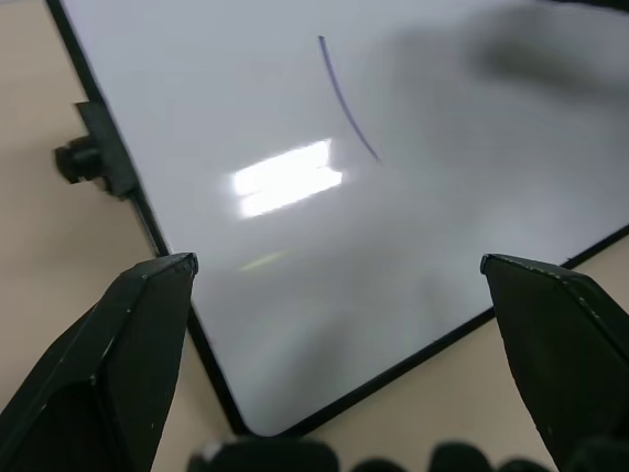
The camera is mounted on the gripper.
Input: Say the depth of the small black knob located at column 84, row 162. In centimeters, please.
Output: 13.6
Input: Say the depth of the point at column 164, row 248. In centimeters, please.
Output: 14.3
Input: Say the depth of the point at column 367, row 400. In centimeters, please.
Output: 16.1
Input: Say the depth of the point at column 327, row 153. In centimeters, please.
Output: 16.6
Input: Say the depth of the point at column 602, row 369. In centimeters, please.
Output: 6.6
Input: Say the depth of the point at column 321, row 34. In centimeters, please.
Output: 17.1
